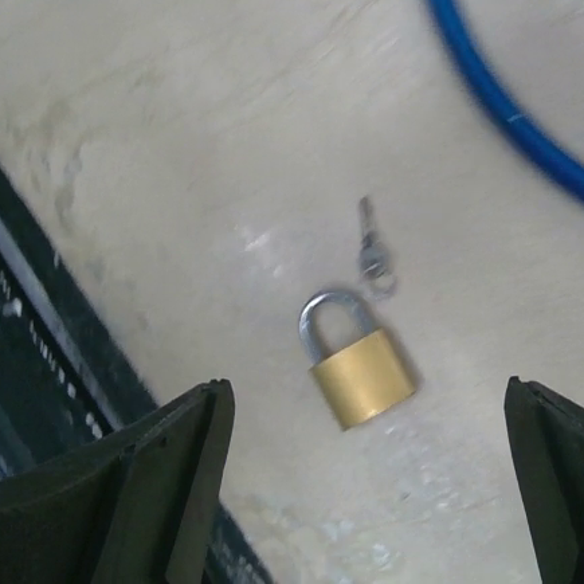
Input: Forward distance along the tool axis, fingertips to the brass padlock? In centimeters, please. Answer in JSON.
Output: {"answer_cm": 5.3}
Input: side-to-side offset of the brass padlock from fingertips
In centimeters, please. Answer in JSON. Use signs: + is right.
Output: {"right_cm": -0.3}
